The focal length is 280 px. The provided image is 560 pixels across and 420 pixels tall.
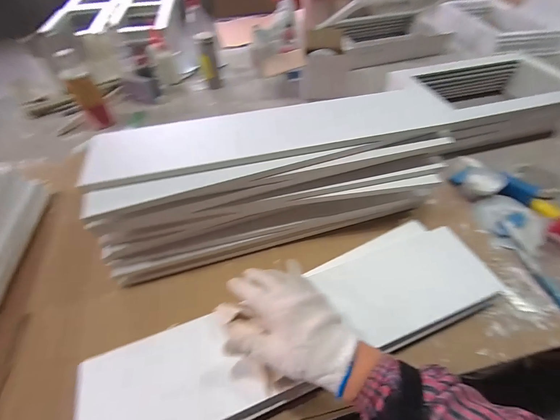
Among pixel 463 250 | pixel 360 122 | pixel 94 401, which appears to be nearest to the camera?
pixel 94 401

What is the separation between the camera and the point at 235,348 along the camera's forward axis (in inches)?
11.38

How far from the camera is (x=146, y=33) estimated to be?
1021 millimetres

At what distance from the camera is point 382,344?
35.0 cm

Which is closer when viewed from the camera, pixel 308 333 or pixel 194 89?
pixel 308 333

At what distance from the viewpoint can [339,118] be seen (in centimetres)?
82.3

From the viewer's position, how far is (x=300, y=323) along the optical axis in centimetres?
28.5

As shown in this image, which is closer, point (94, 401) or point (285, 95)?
point (94, 401)

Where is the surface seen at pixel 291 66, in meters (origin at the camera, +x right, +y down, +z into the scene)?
(0.034, -0.441, 0.857)

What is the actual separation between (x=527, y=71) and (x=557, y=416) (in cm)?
119.6

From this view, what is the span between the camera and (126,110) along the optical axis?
2.631 ft

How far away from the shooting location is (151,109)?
2.736ft

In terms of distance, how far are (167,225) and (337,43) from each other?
2.483 ft

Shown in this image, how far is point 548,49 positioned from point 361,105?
0.837 metres

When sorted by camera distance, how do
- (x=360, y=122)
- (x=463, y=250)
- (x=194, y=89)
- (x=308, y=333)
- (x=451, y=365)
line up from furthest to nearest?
1. (x=194, y=89)
2. (x=360, y=122)
3. (x=463, y=250)
4. (x=451, y=365)
5. (x=308, y=333)

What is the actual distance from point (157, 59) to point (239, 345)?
97.2 centimetres

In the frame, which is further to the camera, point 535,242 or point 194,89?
point 194,89

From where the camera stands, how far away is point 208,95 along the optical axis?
0.893m

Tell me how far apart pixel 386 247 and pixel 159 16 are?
1.447 meters

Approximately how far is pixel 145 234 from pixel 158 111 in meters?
0.541

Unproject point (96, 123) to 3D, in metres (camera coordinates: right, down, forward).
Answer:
(-0.507, -0.240, 0.768)

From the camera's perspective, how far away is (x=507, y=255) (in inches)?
19.14

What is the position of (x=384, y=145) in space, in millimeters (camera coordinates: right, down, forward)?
(200, -124, 532)
